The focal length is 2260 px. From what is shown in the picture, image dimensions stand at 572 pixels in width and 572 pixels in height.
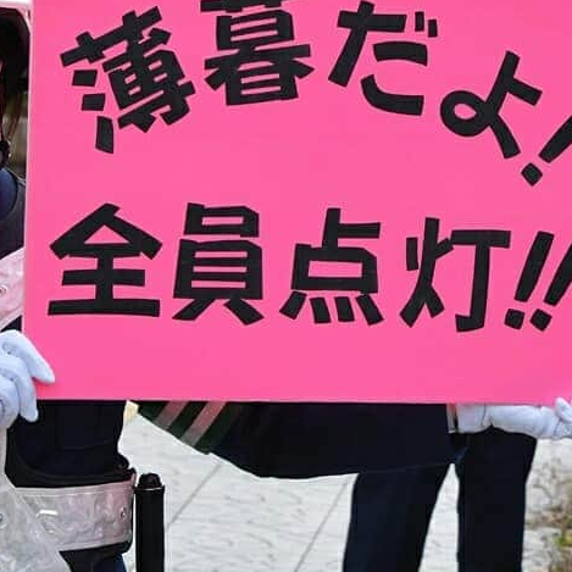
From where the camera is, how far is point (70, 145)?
8.57 ft

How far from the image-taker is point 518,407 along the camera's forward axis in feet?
9.02

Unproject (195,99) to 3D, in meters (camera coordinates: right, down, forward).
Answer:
(-0.11, -0.22, 2.67)

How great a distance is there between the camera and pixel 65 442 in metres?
2.65

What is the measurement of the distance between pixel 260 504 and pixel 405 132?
5136 millimetres

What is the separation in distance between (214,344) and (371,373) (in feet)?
0.64

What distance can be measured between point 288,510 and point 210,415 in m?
4.92

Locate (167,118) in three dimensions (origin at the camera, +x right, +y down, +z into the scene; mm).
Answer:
(-139, -197, 2658)

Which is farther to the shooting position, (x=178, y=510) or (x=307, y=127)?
(x=178, y=510)

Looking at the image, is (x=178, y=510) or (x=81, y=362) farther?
(x=178, y=510)

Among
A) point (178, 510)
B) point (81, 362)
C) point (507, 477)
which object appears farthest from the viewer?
point (178, 510)

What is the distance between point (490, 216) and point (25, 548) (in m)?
0.69

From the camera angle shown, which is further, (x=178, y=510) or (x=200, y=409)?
(x=178, y=510)

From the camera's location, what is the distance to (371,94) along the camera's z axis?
2738mm

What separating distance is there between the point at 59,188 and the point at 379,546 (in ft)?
9.58

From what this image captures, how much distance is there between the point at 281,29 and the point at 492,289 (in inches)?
15.9

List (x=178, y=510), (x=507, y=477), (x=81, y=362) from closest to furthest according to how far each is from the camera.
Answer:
(x=81, y=362) → (x=507, y=477) → (x=178, y=510)

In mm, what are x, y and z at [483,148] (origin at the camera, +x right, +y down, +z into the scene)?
(241, -168, 2760)

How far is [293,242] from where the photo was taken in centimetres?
271

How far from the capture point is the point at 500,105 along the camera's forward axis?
2.77 metres

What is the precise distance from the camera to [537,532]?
7300 mm

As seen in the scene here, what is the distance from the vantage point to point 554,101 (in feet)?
9.12

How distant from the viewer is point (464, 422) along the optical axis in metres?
2.84
